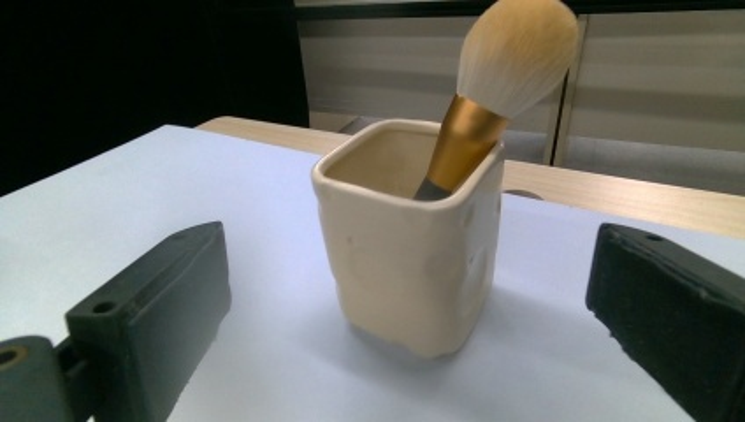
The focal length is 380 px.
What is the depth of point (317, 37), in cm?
157.1
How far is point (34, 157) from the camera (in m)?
1.00
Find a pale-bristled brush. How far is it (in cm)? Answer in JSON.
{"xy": [519, 50], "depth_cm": 15.9}
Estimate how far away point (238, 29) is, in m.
1.29
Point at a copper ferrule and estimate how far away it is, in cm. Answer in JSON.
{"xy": [471, 129], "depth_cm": 18.5}
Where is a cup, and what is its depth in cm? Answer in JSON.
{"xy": [410, 248], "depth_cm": 16.9}
